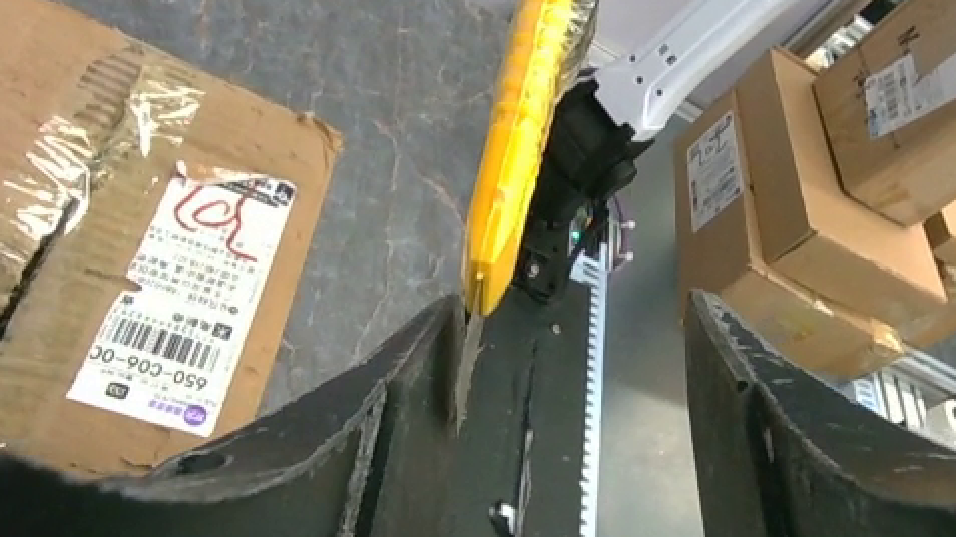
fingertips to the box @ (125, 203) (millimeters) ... 256
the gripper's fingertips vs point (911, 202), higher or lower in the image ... lower
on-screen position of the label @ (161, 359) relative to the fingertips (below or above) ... below
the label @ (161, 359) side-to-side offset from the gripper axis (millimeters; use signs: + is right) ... -158
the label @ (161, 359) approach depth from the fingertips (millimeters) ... 63
